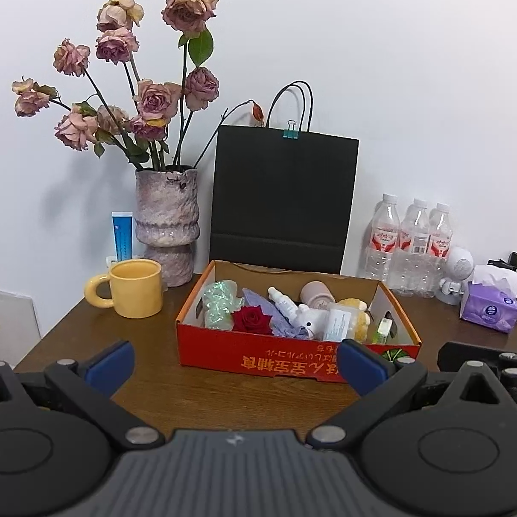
The yellow mug seen at [135, 282] and the cardboard box seen at [216, 349] sit about 19.6 centimeters from each other.
The estimated width of the black paper bag seen at [282, 195] is 25.4 centimeters.
Comparing the black paper bag seen at [282, 195] with the cardboard box seen at [216, 349], the nearer to the camera is the cardboard box.
